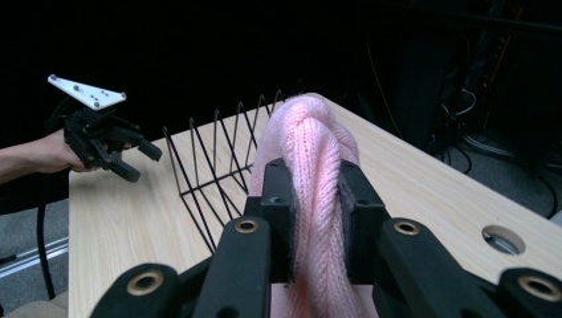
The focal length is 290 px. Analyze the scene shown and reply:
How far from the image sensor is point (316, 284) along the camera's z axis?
0.085 meters

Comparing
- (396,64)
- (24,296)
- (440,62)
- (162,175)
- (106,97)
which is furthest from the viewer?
(396,64)

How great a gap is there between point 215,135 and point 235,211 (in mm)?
209

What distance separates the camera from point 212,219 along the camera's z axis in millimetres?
445

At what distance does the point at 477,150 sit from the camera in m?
1.724

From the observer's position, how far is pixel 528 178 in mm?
1508

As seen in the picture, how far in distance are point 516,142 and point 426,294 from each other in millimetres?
1996

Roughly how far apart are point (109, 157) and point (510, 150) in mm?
1960

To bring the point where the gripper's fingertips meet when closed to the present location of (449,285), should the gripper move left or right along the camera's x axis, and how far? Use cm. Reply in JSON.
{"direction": "right", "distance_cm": 2.3}

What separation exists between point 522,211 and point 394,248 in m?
0.492

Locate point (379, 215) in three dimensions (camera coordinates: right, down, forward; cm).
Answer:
(2.7, 1.5, 7.7)

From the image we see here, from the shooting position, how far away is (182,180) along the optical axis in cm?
52.4

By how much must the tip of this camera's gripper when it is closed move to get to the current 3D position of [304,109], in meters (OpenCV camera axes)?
(0.000, -0.026, 0.001)

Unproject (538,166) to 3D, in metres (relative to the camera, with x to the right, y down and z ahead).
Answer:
(1.351, 0.039, 1.497)

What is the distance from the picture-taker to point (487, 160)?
164.0 centimetres

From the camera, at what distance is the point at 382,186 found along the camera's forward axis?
18.98 inches

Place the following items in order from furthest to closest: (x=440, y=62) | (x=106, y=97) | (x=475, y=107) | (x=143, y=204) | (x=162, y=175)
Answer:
(x=475, y=107) > (x=440, y=62) > (x=162, y=175) > (x=143, y=204) > (x=106, y=97)

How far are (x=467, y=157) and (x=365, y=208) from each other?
1925 millimetres

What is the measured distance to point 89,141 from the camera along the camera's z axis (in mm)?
431

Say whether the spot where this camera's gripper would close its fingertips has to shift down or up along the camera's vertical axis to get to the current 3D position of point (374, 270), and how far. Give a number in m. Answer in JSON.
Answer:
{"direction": "down", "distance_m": 0.024}

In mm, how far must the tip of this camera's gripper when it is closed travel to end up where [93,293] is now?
382

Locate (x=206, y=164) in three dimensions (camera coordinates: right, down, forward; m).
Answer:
(-0.143, 0.012, 0.556)

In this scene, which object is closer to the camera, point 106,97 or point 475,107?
point 106,97

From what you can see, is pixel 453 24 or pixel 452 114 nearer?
pixel 453 24

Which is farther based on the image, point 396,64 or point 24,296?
point 396,64

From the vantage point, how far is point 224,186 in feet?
1.651

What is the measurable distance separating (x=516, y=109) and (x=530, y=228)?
4.977ft
